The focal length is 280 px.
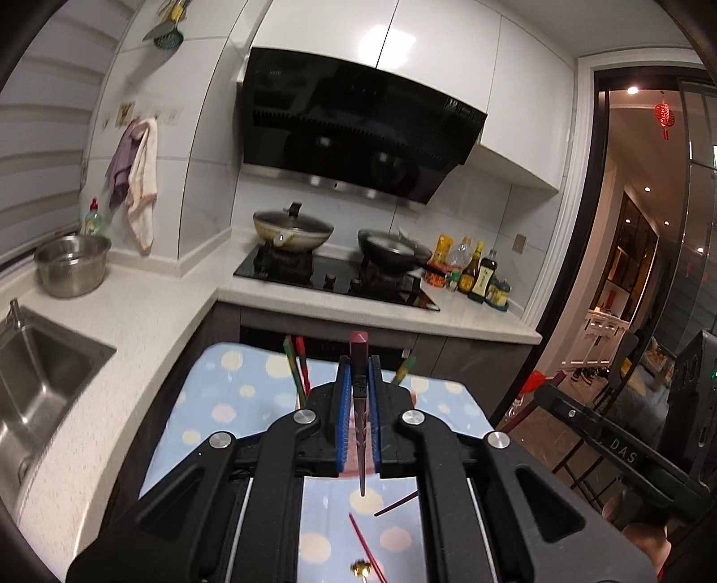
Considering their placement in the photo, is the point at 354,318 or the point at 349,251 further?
the point at 349,251

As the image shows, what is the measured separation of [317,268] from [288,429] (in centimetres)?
105.8

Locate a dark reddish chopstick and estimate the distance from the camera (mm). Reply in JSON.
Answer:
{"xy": [359, 359], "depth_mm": 114}

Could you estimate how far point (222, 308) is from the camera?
770 mm

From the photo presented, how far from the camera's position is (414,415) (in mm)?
79

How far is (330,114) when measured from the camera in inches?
32.23

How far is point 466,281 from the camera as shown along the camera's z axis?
1305mm

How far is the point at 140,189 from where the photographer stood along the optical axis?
54.9 cm

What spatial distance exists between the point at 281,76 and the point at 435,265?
3.545 ft

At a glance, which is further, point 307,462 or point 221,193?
point 221,193

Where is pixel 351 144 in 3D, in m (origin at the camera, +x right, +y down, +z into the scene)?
(-0.031, -0.599, 1.016)

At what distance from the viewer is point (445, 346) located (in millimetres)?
965

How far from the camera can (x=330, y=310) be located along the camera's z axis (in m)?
0.822

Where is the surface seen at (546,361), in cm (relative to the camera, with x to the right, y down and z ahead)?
(165.4, 62.2, 197.4)

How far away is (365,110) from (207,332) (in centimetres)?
89.4

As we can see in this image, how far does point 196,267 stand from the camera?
0.811 m

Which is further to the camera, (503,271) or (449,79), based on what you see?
(503,271)

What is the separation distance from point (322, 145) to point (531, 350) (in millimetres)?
1301
